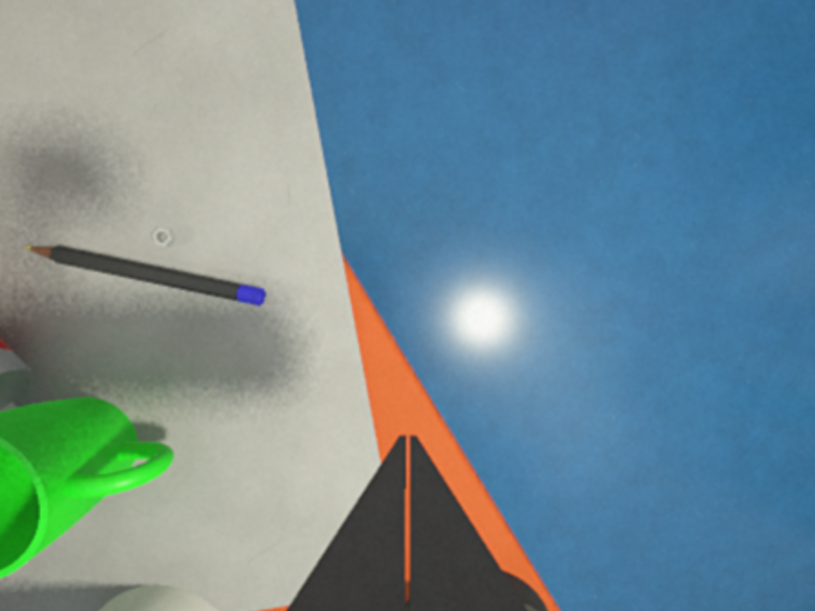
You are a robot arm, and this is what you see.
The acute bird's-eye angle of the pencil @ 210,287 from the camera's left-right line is 12°.
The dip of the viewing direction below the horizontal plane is 87°.
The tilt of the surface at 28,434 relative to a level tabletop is 89°.
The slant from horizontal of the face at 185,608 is 89°.
